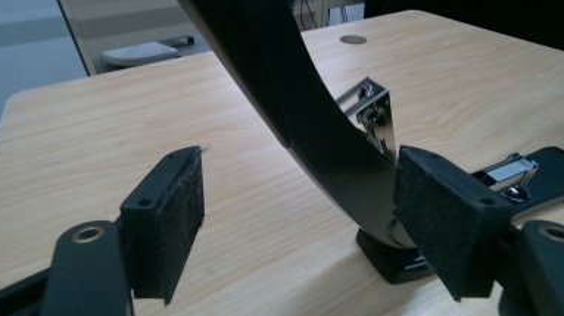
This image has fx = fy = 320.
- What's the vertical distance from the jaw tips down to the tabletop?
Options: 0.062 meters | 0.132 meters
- 0.132 meters
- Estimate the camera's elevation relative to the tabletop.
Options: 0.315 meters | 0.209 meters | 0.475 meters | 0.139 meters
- 0.209 meters
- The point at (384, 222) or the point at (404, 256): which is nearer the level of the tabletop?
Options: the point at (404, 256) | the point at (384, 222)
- the point at (404, 256)
